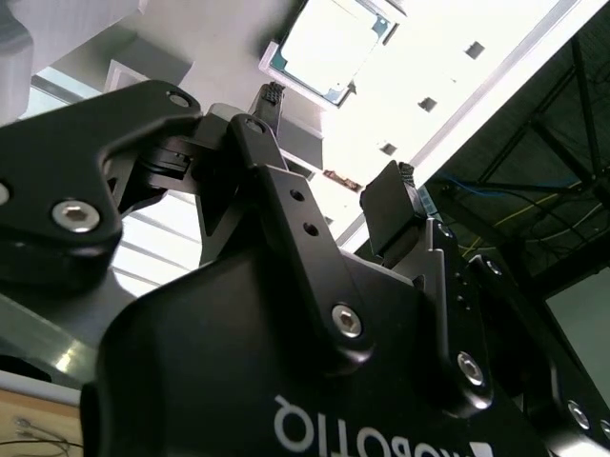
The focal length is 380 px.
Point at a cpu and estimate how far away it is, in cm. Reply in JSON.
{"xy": [328, 48], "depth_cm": 21.0}
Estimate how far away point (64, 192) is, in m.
0.065
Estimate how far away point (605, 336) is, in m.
1.038
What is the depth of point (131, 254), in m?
0.353
